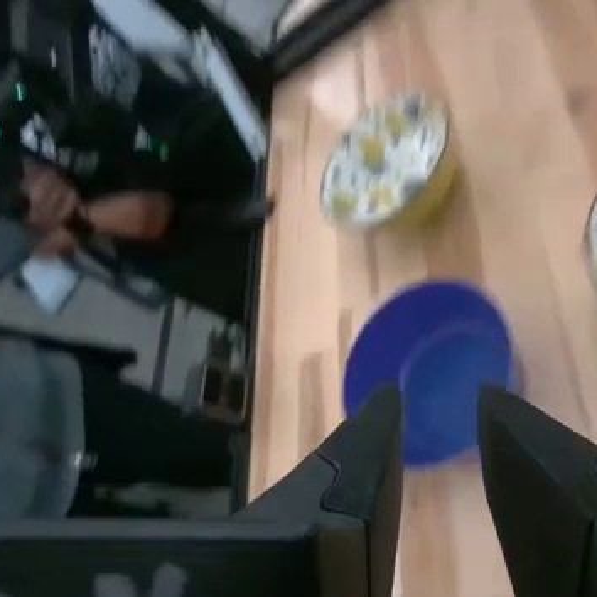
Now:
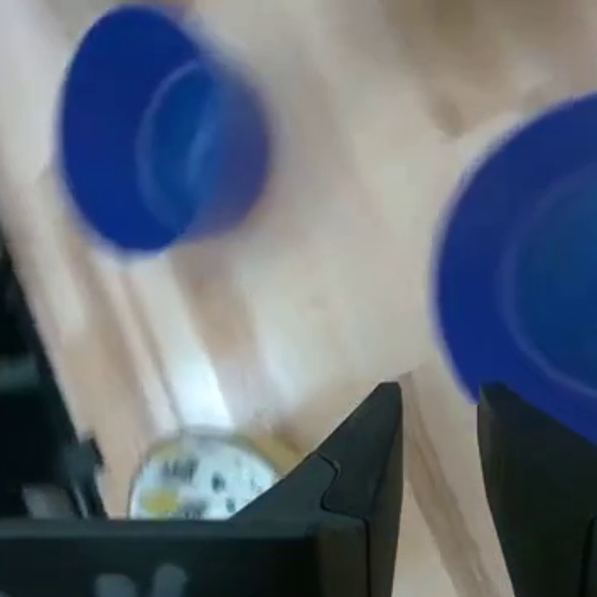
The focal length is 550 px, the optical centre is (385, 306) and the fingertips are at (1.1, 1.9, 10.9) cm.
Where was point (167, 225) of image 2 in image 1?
[408, 442]
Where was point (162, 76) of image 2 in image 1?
[440, 329]
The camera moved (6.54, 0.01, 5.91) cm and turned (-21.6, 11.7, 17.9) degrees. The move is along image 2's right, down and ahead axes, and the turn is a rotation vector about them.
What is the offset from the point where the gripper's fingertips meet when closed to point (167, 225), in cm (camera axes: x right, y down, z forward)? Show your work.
Match in image 1: (408, 442)
Lens distortion: small
Without the rotation = (408, 442) rotated by (21.6, -11.7, -17.9) degrees = (304, 239)
Shift in x = 304 - 167 = 137 px
Pixels from centre = 304 - 385 = -81 px
Depth = (focal length * move right - pixels from centre * move ahead) / shift = (550 * 6.54 - (-81) * 5.91) / 137 = (3597 - (-478.71)) / 137 = 4075.71 / 137 = 29.7 cm
Right of the camera = (x - centre x) * depth / focal length = (167 - 385) * 29.7 / 550 = -11.8 cm
Down from the camera = (y - centre y) * depth / focal length = (225 - 306) * 29.7 / 550 = -4.4 cm
From the fingertips = (right, down, depth) - fingertips = (-11.8, -4.4, 29.7) - (1.1, 1.9, 10.9) = (-12.9, -6.3, 18.8) cm
Between the fingers? no
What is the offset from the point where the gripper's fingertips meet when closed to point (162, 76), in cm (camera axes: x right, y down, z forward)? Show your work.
Match in image 1: (440, 329)
Lens distortion: small
Without the rotation = (440, 329) rotated by (21.6, -11.7, -17.9) degrees = (298, 116)
Shift in x = 298 - 162 = 136 px
Pixels from centre = 298 - 385 = -87 px
Depth = (focal length * move right - pixels from centre * move ahead) / shift = (550 * 6.54 - (-87) * 5.91) / 136 = (3597 - (-514.17)) / 136 = 4111.17 / 136 = 30.2 cm
Right of the camera ~ -12.4 cm
Down from the camera ~ -12.8 cm
From the fingertips = (right, down, depth) - fingertips = (-12.4, -12.8, 30.2) - (1.1, 1.9, 10.9) = (-13.5, -14.7, 19.3) cm
Between the fingers? no
